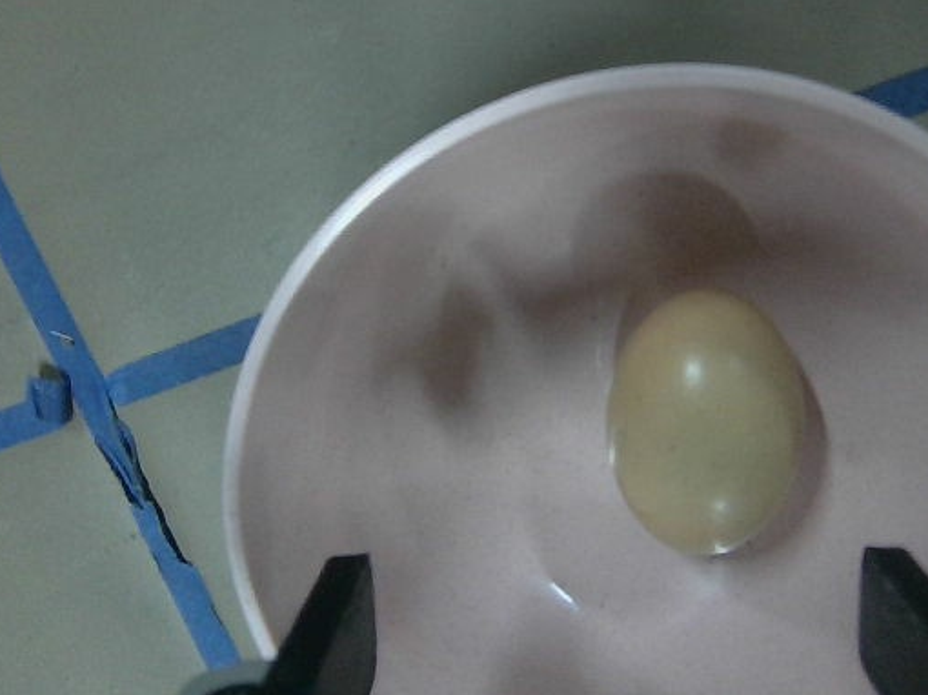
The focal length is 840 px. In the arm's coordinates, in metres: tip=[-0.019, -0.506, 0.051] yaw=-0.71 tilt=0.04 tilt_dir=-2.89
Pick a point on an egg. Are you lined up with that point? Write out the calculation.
Egg: at (708, 410)
Where the gripper would land: (601, 482)
Offset right in the image ≈ 0.021 m
Offset up in the image ≈ 0.027 m
Image right, in the arm's axes = (cos(yaw), sin(yaw)) = (cos(-0.71), sin(-0.71)) = (0.758, -0.652)
Image up, in the arm's axes = (-sin(yaw), cos(yaw)) = (0.652, 0.758)
Move = offset right × image right + offset up × image up = 0.021 × (0.758, -0.652) + 0.027 × (0.652, 0.758) = (0.034, 0.007) m
Target = tip + move = (-0.019, -0.506) + (0.034, 0.007) = (0.015, -0.499) m
Distance to move = √(0.034² + 0.007²) = 0.035 m
Lined up (within 0.02 m)? 0.035 ≥ 0.02, so no
